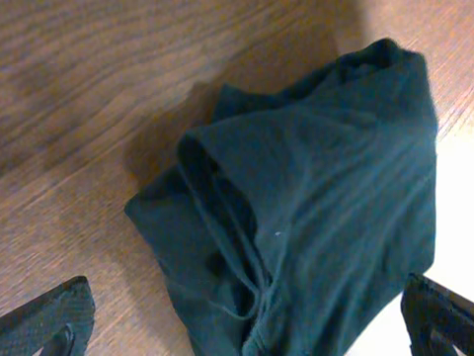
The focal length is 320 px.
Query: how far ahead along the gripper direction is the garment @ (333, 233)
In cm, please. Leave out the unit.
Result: 6.8
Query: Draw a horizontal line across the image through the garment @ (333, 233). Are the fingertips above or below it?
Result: below
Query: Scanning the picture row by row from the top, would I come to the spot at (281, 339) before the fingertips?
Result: no
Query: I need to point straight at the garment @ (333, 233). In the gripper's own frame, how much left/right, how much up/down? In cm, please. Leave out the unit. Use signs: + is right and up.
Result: [4.5, -2.8]
